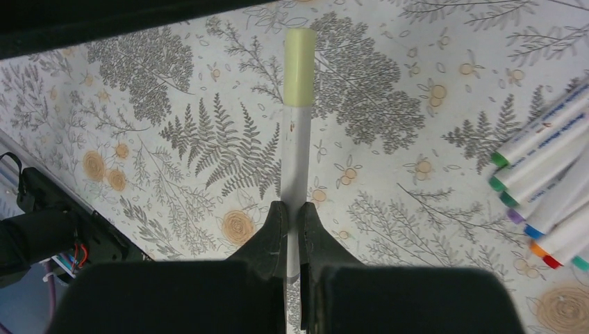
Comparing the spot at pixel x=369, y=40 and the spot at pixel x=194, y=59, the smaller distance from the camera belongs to the spot at pixel x=369, y=40.
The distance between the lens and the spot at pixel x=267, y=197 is 0.300 m.
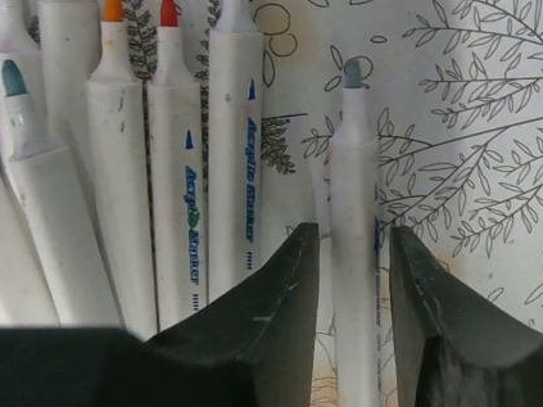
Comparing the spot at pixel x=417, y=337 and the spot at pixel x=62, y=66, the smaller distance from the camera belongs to the spot at pixel x=417, y=337.
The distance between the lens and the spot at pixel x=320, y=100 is 0.140 m.
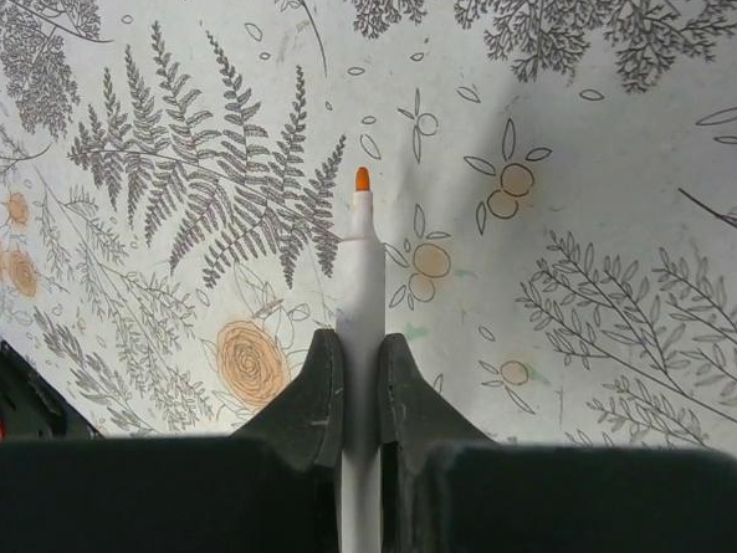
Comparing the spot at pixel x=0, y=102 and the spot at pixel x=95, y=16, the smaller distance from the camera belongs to the spot at pixel x=95, y=16.
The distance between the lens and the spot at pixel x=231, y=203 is 0.209 m.
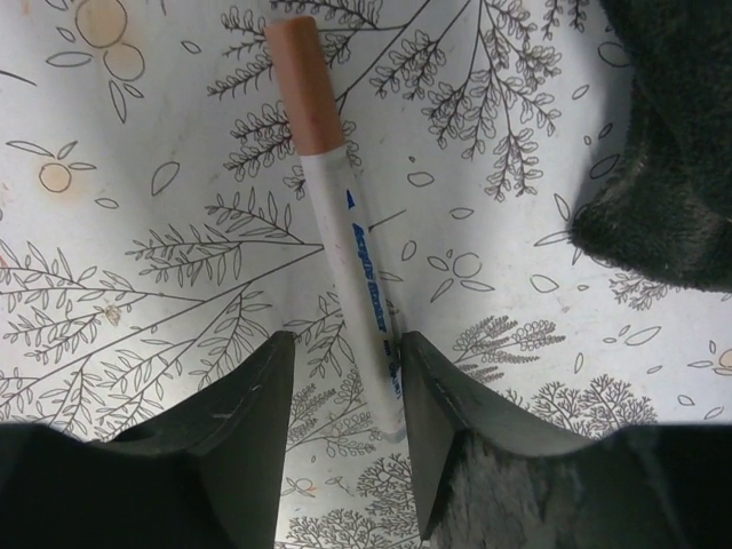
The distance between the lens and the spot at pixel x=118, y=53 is 0.120 m.
